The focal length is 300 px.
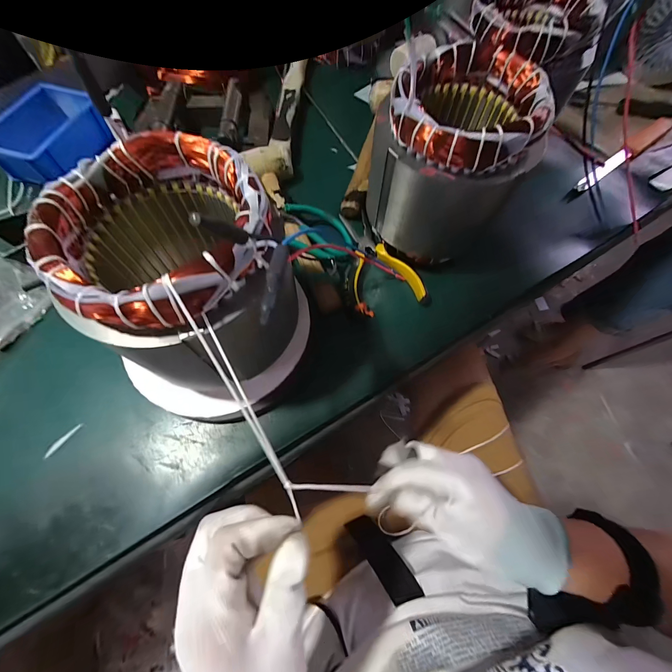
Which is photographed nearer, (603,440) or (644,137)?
(644,137)

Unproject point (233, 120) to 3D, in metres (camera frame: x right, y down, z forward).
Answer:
(-0.142, -0.298, 0.422)

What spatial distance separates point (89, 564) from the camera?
0.255m

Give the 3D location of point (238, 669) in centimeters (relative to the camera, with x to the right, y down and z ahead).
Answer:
(-5.1, 17.2, 15.7)

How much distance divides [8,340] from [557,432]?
4.613 feet

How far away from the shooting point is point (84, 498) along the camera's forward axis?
278 millimetres

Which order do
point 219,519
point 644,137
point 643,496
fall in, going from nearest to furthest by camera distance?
point 219,519 → point 644,137 → point 643,496

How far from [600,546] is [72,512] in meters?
0.448

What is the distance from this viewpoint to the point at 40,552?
0.258 m

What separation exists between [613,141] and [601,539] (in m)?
0.591

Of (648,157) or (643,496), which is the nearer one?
(648,157)

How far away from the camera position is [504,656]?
0.787 ft

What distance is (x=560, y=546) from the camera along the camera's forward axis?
23.1 centimetres

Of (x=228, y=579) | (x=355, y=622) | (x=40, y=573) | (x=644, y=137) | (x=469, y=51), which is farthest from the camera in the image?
(x=644, y=137)

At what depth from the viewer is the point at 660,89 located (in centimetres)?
62.0

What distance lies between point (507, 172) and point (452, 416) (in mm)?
349

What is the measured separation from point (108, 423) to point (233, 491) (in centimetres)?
14.6

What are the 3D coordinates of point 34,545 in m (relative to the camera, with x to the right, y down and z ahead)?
(-0.258, 0.179, 0.261)

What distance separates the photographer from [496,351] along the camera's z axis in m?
1.208

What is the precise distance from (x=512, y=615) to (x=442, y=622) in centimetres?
6.6

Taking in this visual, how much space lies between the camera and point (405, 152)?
275 mm

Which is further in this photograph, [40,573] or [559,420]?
[559,420]

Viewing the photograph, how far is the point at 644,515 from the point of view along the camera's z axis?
3.206 feet
